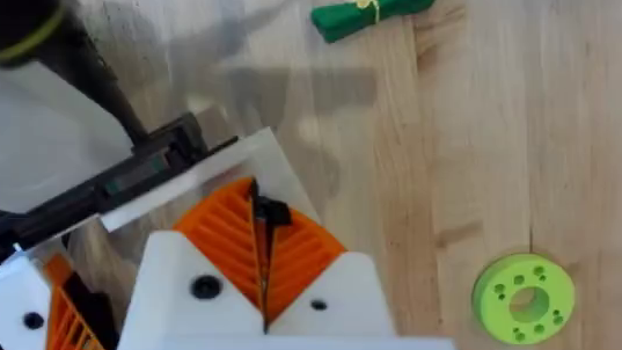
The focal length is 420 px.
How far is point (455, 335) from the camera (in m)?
0.423
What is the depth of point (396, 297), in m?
0.412
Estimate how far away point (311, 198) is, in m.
0.388
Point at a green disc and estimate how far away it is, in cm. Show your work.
Pixel: (522, 277)
Edges: (473, 299), (573, 299)
Apparent span = 573 - 473 = 100 px
Physical span ~ 9.0 cm
Distance from the camera = focal length * physical span / apparent span = 420 * 9.0 / 100 = 37.8 cm
